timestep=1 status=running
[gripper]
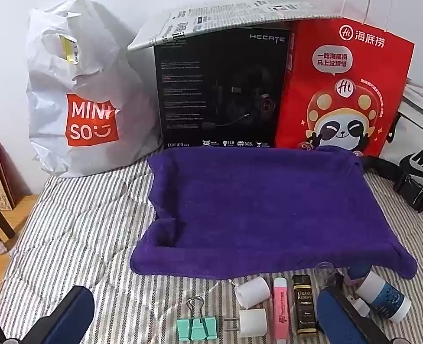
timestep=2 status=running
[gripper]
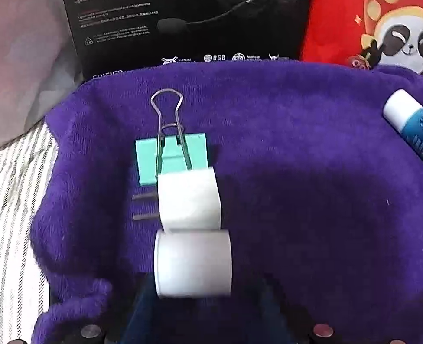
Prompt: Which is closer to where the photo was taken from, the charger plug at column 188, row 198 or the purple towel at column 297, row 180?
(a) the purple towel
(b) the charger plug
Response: b

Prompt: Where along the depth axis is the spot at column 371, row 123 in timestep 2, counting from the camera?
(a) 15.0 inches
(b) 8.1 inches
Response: b

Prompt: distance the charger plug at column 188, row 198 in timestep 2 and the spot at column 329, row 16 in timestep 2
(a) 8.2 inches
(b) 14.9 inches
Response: a

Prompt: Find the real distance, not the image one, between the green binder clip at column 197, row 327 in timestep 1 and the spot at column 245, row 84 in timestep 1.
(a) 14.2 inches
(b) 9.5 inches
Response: a

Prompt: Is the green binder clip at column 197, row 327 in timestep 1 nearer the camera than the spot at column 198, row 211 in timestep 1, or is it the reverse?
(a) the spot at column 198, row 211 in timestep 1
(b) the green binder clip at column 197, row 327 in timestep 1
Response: b

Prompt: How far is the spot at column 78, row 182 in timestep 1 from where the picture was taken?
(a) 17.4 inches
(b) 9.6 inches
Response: a

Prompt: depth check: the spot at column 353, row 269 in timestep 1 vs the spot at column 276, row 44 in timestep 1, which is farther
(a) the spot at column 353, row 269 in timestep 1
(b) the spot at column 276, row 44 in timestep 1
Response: b

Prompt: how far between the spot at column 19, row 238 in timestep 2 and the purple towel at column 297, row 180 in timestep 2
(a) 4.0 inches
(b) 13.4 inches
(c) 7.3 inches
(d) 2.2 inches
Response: c

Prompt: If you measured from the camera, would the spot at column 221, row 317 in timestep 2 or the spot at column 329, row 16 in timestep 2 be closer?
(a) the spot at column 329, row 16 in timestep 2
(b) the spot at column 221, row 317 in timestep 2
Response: b

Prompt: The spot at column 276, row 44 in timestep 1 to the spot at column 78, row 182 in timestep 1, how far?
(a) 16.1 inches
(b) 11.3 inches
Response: a

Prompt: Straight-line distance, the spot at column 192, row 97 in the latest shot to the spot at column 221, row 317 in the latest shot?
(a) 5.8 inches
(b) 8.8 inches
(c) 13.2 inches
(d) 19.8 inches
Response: a

